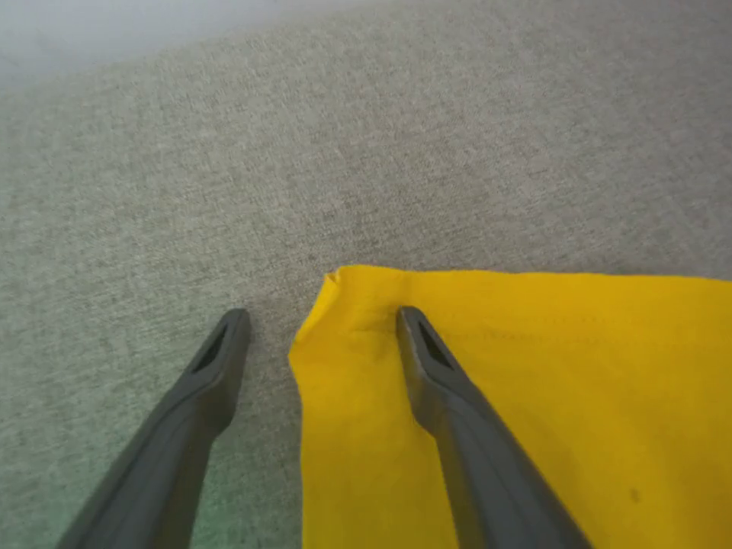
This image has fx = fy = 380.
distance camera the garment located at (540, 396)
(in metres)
Approx. 0.108 m.
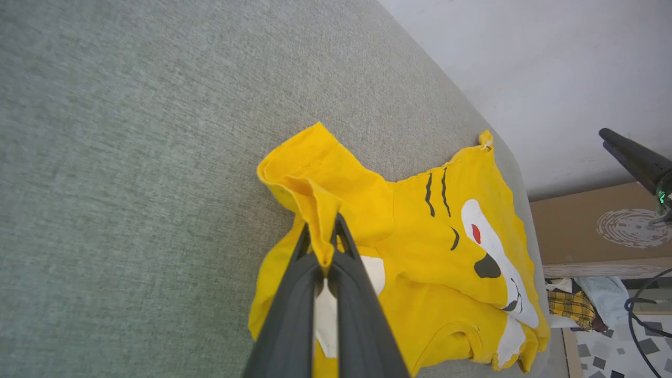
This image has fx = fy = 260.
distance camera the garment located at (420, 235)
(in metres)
Approx. 0.208 m.
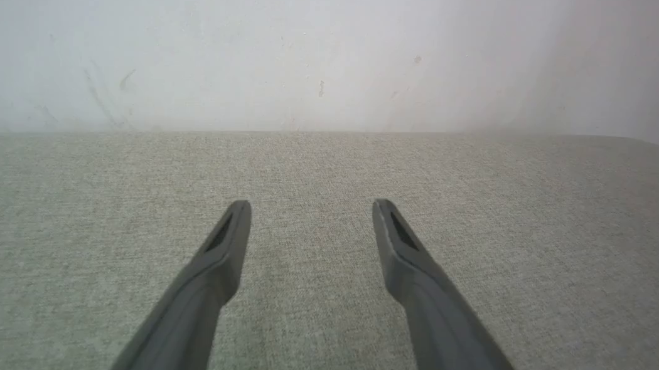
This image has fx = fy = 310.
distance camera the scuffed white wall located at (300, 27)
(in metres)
Approx. 0.340 m.
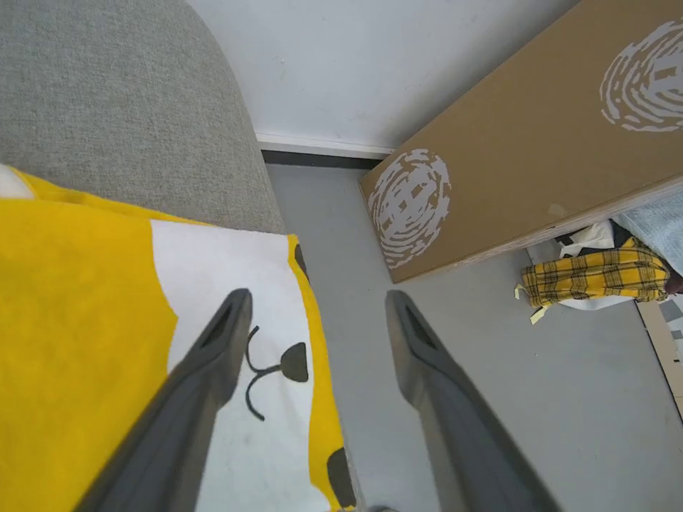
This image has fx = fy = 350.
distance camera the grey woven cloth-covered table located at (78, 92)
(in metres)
Approx. 0.160 m.
